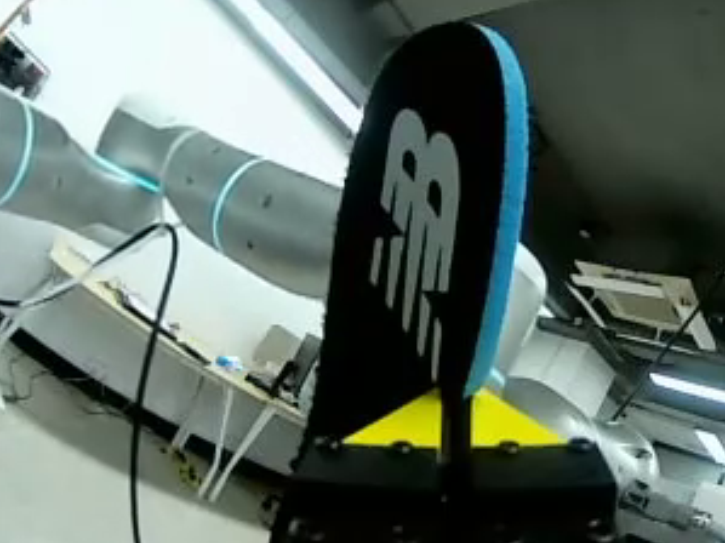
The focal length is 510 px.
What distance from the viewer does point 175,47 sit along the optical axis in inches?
108.22

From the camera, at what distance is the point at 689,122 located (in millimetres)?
2372

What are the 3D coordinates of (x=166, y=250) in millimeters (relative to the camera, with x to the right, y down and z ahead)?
(-1231, -97, 3023)

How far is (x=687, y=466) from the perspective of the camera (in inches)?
193.95

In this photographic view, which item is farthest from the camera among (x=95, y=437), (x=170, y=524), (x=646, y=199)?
(x=646, y=199)

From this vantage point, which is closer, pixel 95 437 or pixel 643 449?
pixel 643 449

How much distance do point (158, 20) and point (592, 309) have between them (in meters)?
4.00

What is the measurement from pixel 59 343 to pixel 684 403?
18.695ft

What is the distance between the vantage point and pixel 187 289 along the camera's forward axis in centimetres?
316.4

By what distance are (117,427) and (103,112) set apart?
6.007 feet

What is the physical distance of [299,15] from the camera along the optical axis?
9.365ft

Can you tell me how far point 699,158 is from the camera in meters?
2.53

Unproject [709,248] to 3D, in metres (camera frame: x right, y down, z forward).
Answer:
(2.536, -0.106, 3.144)

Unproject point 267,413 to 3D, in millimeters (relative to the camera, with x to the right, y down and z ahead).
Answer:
(-566, 826, 2866)

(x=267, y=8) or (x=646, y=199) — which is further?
(x=646, y=199)

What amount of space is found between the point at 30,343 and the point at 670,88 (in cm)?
400.9

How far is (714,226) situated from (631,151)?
0.84m

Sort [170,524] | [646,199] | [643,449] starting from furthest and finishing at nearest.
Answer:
[646,199]
[170,524]
[643,449]

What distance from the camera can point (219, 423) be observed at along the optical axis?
10.983 feet

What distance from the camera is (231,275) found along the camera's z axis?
130.95 inches

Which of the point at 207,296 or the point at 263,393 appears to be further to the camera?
the point at 207,296

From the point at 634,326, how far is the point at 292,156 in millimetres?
3217

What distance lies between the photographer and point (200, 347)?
9.688 ft
